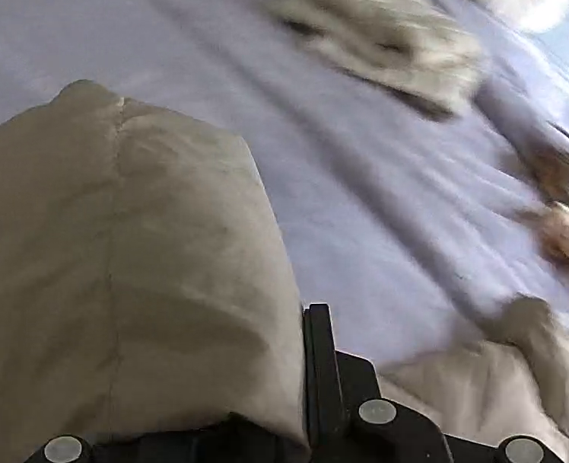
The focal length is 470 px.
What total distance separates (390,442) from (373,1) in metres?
0.661

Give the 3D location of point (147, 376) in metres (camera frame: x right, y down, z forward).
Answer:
(-0.024, 0.026, 0.078)

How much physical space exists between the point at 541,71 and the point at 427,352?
1214 millimetres

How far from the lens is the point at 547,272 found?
0.568 metres

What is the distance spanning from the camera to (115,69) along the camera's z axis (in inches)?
15.44

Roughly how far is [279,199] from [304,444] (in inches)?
12.73

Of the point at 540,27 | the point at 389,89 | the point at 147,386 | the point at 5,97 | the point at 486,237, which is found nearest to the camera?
the point at 147,386

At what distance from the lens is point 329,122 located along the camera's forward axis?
49.7cm

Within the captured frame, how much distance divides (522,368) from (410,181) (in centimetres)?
24.0

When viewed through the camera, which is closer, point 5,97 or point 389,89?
point 5,97

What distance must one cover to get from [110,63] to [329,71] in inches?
12.20

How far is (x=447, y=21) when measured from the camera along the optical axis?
26.62 inches

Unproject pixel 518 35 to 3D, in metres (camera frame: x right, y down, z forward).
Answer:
(0.737, -0.606, 1.246)

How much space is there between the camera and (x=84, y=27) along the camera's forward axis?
405mm

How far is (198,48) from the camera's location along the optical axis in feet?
1.588

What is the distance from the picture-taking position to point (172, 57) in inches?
17.74

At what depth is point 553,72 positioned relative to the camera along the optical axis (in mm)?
1276

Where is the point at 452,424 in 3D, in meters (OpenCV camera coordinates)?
(0.116, 0.137, 0.293)

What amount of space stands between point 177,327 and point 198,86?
15.56 inches

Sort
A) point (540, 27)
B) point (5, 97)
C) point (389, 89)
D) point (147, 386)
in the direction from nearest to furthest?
point (147, 386) → point (5, 97) → point (389, 89) → point (540, 27)

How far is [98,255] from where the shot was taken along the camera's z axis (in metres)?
0.093

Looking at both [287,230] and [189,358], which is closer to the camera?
[189,358]

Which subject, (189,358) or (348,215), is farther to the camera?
(348,215)
